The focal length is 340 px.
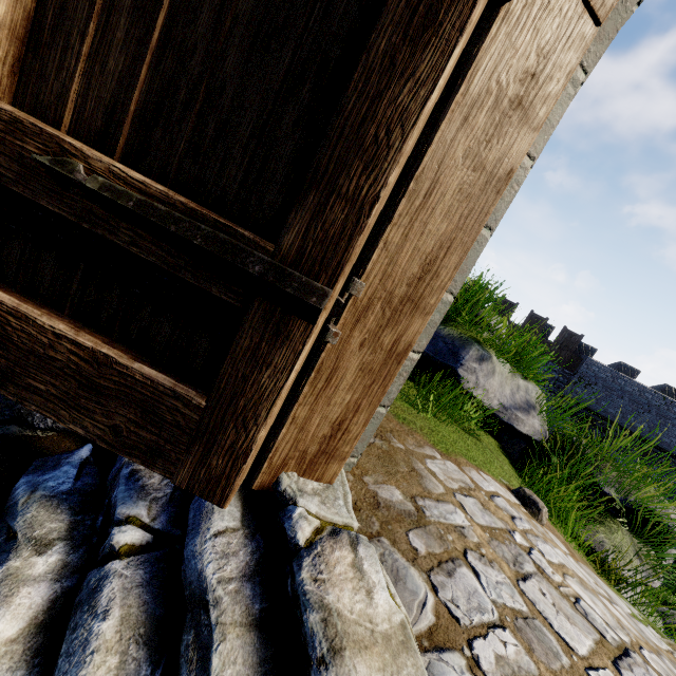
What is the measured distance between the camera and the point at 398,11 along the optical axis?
88 cm

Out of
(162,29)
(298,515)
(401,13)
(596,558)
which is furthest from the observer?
(596,558)

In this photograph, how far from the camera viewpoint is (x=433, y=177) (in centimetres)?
122

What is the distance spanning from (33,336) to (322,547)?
4.23ft

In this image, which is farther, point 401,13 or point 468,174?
point 468,174

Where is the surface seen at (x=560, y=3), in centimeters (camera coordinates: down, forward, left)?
(-113, 114, -75)

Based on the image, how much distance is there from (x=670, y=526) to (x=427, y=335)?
16.5ft

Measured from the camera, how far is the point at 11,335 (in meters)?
1.16

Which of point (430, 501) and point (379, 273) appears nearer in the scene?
point (379, 273)

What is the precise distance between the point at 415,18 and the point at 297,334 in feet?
2.96

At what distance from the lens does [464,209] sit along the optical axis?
52.2 inches

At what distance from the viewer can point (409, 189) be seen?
1.21 meters

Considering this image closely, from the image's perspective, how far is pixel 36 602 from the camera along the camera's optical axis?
112 cm

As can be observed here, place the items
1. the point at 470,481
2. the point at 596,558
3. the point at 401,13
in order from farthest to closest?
the point at 596,558, the point at 470,481, the point at 401,13

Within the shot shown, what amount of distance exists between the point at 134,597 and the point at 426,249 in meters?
1.62

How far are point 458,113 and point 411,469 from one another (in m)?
2.03

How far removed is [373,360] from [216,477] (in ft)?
2.48

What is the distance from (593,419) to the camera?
20047 mm

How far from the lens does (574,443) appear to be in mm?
4805

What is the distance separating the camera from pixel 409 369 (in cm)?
185

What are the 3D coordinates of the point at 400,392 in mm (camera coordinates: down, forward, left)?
(623, 3871, -720)

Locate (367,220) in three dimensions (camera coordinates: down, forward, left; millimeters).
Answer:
(-343, 985, -85)

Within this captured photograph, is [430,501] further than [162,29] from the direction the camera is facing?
Yes
